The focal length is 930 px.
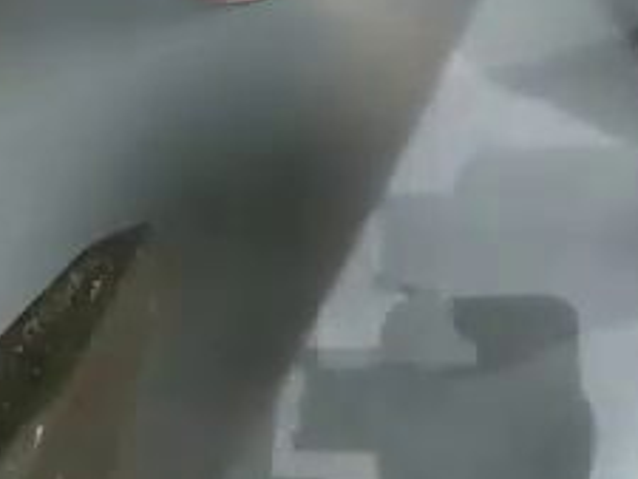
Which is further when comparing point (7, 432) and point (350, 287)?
point (350, 287)

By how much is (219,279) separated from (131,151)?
0.164ft

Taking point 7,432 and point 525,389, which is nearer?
point 7,432

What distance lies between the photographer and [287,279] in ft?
0.766

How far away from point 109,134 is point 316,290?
3.27 inches

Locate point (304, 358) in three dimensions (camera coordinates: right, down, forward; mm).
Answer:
(-2, 29, 224)

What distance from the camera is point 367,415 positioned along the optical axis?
0.213 m

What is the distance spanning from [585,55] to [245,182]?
93mm

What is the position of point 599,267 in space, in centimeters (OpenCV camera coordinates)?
(6.4, 0.6, 20.1)

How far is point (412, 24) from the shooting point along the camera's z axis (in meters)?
0.241

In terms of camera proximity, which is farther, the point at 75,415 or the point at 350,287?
the point at 350,287

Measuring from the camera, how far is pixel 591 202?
8.12 inches

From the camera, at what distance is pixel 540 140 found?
0.710 feet

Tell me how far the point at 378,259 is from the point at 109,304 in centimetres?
12.1

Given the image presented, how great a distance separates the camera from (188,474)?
22.8 centimetres

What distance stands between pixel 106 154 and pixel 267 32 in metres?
0.057

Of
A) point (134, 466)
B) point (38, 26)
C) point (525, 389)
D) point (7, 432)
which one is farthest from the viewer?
point (38, 26)

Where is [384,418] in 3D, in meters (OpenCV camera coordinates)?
(0.016, 0.041, 0.211)

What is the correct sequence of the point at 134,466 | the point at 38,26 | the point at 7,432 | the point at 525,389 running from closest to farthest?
the point at 7,432 → the point at 525,389 → the point at 134,466 → the point at 38,26

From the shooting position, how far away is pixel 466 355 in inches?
8.17

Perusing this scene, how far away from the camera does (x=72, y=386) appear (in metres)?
0.100

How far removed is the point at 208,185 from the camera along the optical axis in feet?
0.829

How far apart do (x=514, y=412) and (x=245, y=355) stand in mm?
70
